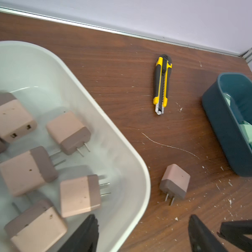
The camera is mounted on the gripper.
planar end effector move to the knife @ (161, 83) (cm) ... right: 4.8; up: 4.5
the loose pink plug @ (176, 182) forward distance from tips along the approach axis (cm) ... 11.6
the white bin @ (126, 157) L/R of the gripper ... left
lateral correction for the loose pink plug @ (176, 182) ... right
